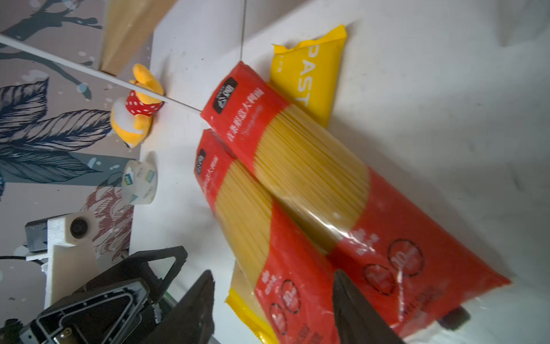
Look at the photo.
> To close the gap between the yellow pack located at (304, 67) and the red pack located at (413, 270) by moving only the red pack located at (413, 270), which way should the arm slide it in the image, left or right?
left
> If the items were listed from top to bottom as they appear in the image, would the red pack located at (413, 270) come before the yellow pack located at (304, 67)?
no
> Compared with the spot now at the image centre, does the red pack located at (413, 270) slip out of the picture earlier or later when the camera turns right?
later
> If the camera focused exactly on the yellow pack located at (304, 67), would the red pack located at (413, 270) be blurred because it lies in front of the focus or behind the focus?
in front of the focus
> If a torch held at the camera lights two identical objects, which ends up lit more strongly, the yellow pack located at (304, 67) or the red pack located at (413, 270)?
the red pack
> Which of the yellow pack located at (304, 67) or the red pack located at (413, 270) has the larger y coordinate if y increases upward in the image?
the yellow pack
